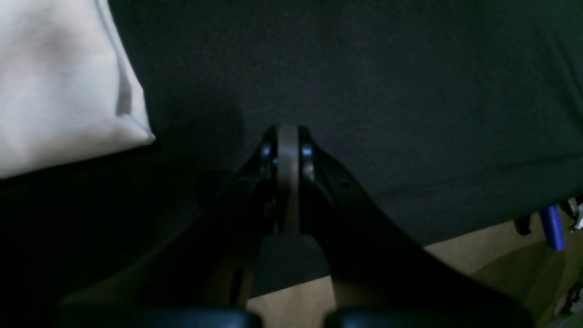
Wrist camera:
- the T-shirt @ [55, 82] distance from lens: 5 inches
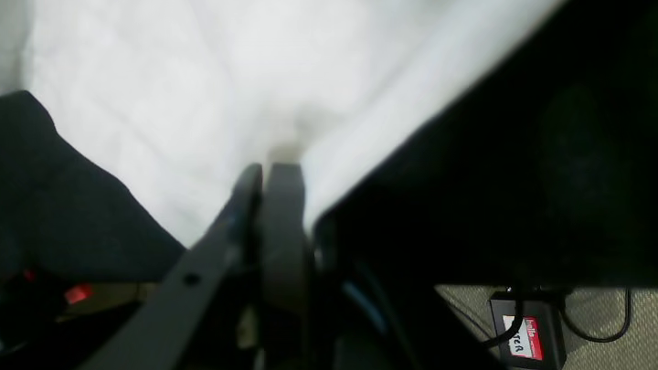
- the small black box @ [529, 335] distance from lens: 32 inches
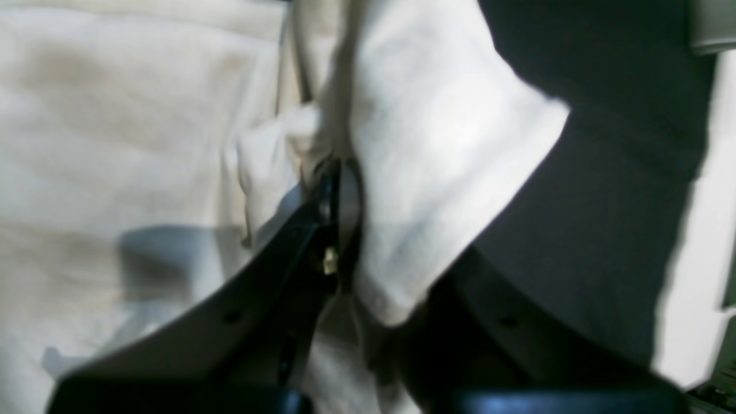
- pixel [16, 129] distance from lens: 5 inches
